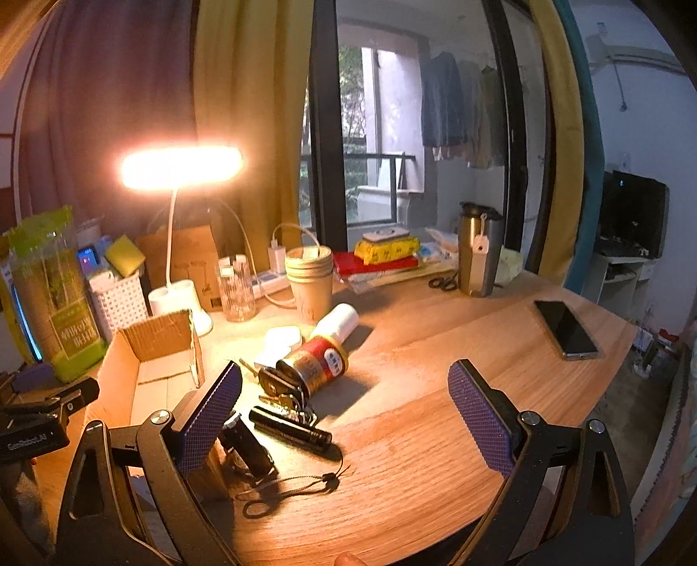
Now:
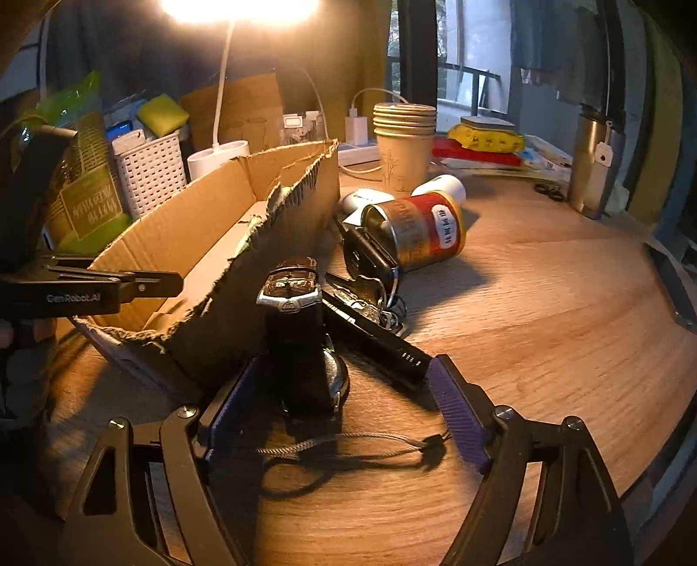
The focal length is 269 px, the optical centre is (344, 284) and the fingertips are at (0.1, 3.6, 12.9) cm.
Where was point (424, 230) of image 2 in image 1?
[319, 367]
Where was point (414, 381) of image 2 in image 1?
[321, 445]
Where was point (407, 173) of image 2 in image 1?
[314, 307]
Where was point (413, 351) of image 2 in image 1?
[318, 431]
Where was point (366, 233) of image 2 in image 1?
[277, 373]
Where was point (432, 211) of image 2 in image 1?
[324, 355]
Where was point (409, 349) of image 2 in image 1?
[315, 430]
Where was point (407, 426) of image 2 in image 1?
[320, 470]
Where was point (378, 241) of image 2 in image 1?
[287, 377]
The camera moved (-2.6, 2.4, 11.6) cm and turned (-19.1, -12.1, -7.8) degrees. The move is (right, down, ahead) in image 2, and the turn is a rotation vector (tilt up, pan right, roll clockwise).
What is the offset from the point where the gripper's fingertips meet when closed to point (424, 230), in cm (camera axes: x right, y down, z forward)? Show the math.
Match in image 1: (319, 367)
Lens distortion: too large to triangulate
Depth ≈ 16.9 cm
Right of the camera ≈ 5.3 cm
Down from the camera ≈ -3.6 cm
Offset = (right, down, depth) − fingertips = (5.3, -3.6, 16.9) − (0.1, 3.6, 12.9) = (5.2, -7.2, 4.0) cm
Between the fingers? no
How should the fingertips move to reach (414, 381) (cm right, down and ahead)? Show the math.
Match in image 1: (321, 445)
Lens distortion: too large to triangulate
Depth ≈ 12.5 cm
Right of the camera ≈ 3.5 cm
Down from the camera ≈ 4.8 cm
Offset = (right, down, depth) − fingertips = (3.5, 4.8, 12.5) − (0.1, 3.6, 12.9) = (3.4, 1.2, -0.4) cm
Between the fingers? maybe
